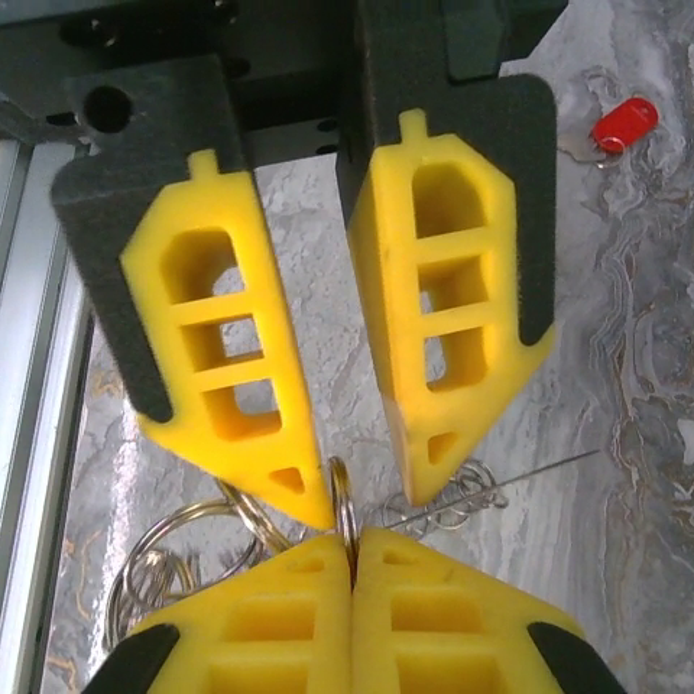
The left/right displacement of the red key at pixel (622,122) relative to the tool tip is 16 cm right.
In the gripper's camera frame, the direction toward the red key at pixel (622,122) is up.
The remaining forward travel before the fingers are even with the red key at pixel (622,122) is 27 cm.
